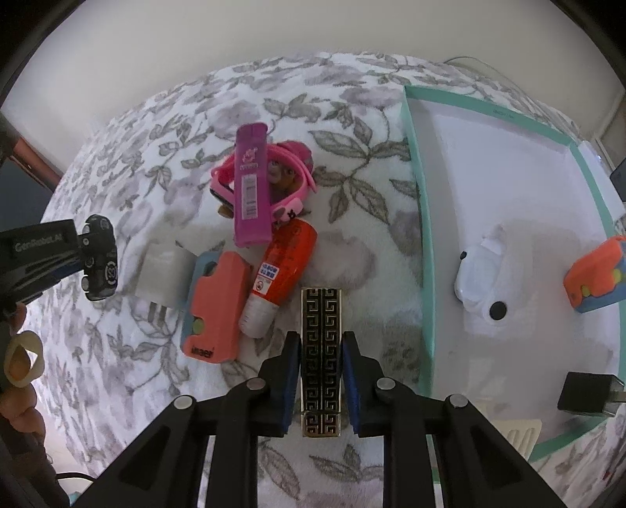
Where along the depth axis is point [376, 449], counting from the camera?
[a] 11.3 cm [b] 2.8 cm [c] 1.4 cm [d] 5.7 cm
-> a
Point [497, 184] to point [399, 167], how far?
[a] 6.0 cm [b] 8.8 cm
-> b
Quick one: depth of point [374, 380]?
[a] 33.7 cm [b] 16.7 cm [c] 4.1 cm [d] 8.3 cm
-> d
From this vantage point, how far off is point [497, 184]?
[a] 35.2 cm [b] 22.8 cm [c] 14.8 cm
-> c
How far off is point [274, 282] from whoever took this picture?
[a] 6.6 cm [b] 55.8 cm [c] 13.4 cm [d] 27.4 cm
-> c
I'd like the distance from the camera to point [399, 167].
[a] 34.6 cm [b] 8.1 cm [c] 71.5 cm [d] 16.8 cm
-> d
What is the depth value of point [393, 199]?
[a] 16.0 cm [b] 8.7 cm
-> a
